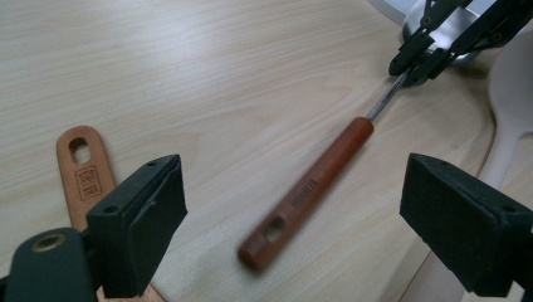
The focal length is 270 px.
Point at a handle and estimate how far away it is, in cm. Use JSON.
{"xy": [265, 242], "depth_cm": 14.8}
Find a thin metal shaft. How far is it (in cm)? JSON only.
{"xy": [380, 105], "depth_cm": 22.8}
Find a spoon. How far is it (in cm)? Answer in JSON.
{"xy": [435, 286], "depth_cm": 15.5}
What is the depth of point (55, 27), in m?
0.23
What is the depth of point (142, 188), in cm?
7.3
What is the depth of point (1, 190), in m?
0.15
